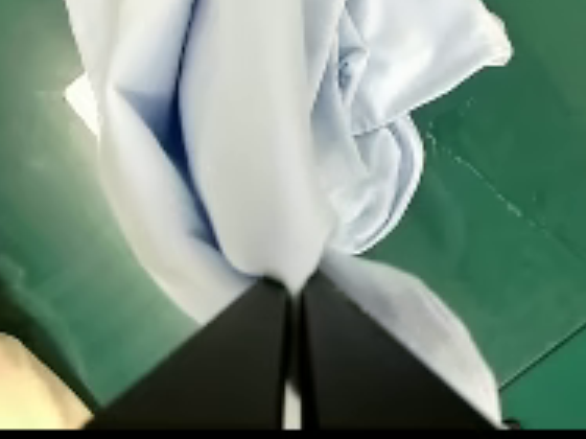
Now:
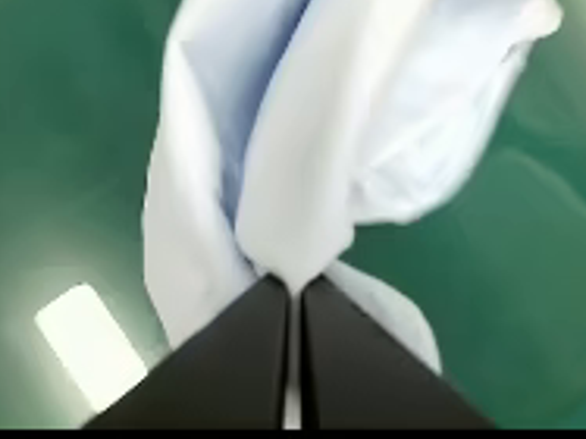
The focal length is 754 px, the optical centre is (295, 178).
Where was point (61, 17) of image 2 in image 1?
out of view
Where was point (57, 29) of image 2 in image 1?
out of view
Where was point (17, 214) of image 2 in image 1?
[27, 17]
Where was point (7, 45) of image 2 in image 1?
out of view
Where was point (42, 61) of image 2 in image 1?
out of view
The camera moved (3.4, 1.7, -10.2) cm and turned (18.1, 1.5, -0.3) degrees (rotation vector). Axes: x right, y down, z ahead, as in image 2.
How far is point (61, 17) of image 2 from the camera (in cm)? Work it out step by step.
Match in image 1: out of view, so can't triangulate
Depth by eye ≈ 49.2 cm
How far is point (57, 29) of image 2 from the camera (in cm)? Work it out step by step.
Match in image 1: out of view, so can't triangulate
Depth by eye ≈ 49.1 cm
